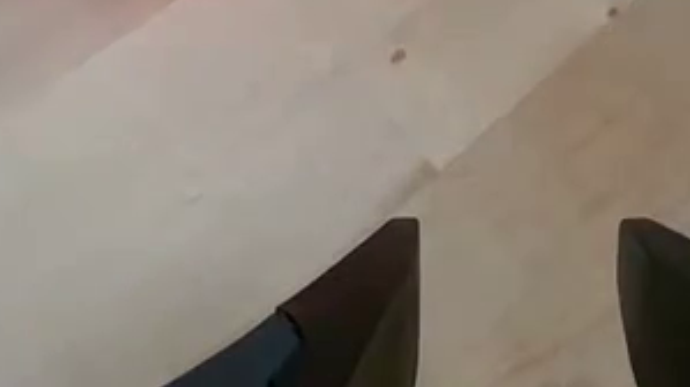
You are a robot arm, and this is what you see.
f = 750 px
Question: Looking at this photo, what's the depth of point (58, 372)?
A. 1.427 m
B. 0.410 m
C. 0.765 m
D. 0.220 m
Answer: D

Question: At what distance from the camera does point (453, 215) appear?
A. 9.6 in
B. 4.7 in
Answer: A

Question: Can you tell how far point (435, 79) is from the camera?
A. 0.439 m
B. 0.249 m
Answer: B

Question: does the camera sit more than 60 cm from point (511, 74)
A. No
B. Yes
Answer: A

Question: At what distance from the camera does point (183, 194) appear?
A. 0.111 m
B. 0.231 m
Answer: B

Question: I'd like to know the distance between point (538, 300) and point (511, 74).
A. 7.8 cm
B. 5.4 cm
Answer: A

